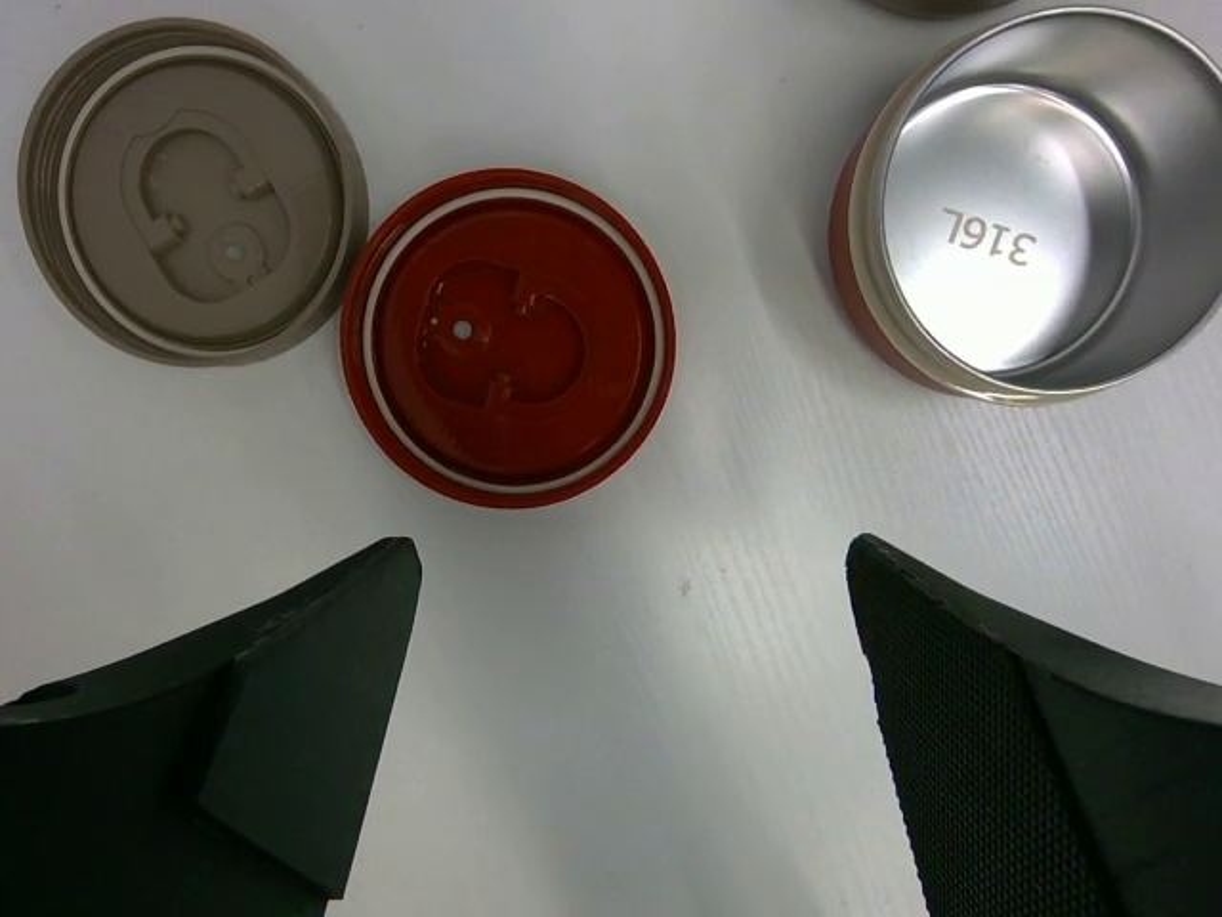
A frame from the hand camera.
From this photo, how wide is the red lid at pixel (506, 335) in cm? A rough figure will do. 12
